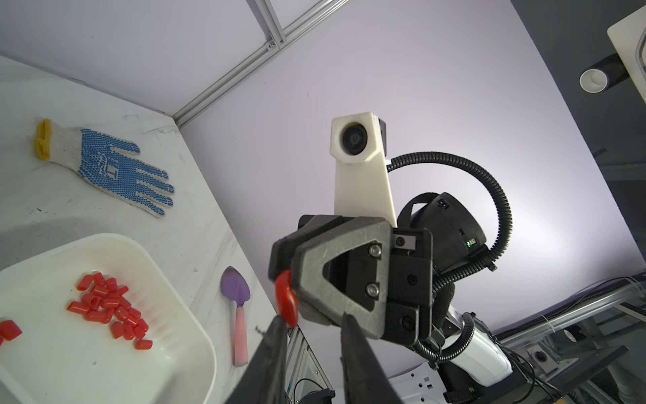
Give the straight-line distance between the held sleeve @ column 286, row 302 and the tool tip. Close to 0.020 m.
